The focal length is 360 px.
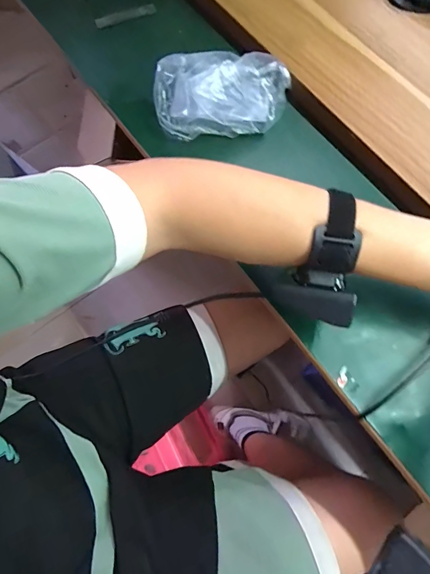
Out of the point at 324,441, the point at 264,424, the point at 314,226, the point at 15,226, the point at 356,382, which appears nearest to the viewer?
the point at 15,226

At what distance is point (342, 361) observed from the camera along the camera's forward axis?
348mm

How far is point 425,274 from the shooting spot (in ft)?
0.884

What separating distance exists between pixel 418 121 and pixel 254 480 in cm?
49.8

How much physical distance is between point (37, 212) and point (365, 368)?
1.009ft

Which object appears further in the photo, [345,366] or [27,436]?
[27,436]

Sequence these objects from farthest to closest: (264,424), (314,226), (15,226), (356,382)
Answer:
(264,424) → (356,382) → (314,226) → (15,226)

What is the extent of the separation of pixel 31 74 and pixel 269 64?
1.259m

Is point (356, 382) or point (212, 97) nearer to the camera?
point (356, 382)

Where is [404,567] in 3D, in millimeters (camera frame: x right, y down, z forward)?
(123, 182, 235)

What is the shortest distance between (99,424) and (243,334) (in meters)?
0.216

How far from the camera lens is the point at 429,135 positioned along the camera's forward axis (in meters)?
0.379

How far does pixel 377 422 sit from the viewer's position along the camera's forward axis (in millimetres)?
334

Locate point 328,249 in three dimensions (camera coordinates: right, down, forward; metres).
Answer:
(0.085, -0.028, 0.272)

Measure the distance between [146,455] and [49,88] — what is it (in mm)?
1322

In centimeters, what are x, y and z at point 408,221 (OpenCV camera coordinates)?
(14.7, -4.9, 27.5)

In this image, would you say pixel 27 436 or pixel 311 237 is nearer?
pixel 311 237

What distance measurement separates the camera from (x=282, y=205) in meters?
0.271

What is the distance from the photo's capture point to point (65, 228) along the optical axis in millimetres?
225

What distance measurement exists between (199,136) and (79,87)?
3.798 ft

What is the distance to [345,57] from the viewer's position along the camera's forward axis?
0.396 meters

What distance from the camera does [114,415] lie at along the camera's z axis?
46.3 centimetres

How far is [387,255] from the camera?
268 mm
